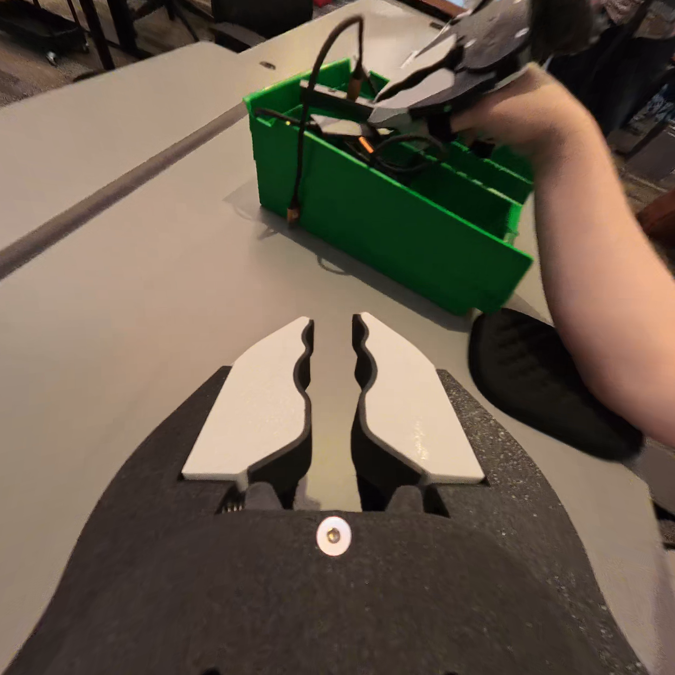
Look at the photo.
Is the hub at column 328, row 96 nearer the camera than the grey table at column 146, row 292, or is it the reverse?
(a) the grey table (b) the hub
a
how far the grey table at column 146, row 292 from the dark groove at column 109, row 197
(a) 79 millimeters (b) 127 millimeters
b
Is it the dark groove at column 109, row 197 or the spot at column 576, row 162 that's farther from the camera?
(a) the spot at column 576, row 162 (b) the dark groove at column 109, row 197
b
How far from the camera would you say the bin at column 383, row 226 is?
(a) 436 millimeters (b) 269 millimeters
b
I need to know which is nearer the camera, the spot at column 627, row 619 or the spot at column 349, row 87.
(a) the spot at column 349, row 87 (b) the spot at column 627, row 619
b
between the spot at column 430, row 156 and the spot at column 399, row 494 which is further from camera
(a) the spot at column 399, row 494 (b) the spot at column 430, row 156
b
